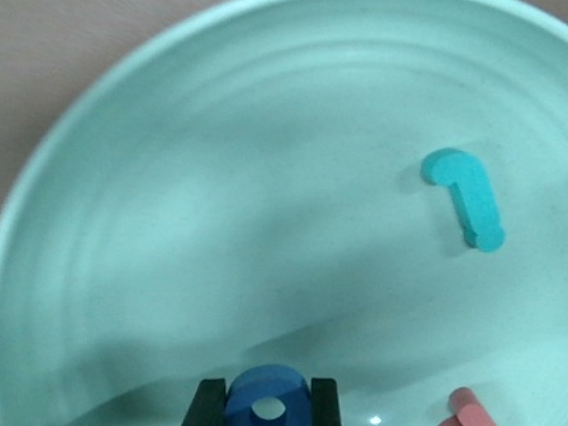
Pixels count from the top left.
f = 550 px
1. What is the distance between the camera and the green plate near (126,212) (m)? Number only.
0.147
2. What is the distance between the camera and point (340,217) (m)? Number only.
0.157
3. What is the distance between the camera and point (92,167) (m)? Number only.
0.134
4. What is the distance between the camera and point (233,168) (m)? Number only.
0.150
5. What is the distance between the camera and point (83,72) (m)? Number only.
0.144
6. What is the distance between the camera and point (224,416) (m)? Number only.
0.153
